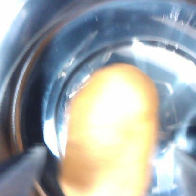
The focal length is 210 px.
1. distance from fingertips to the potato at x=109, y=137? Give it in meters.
0.02 m
